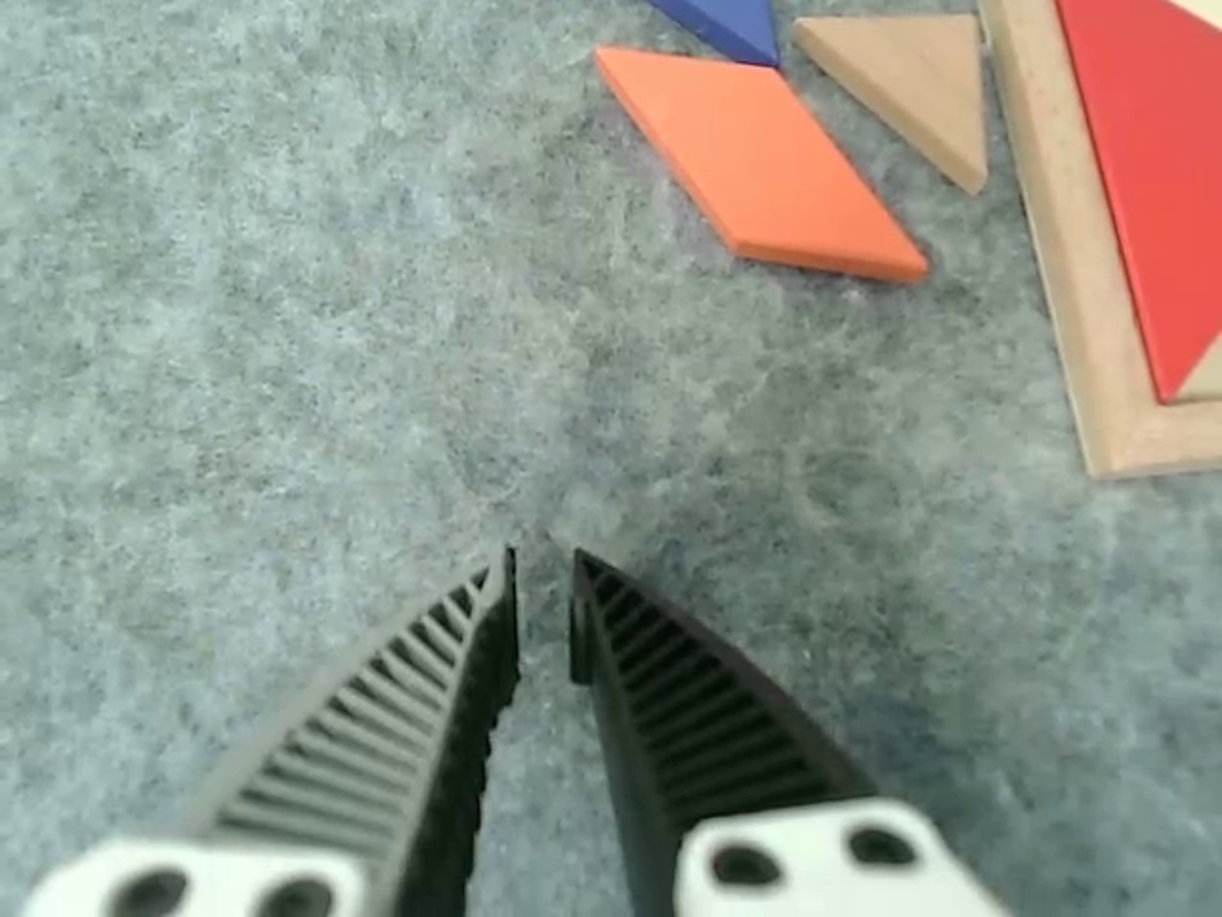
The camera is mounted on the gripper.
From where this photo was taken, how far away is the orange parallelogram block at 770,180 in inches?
6.0 inches from the camera.
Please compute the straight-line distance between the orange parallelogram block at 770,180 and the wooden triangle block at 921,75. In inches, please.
1.4 inches or so.
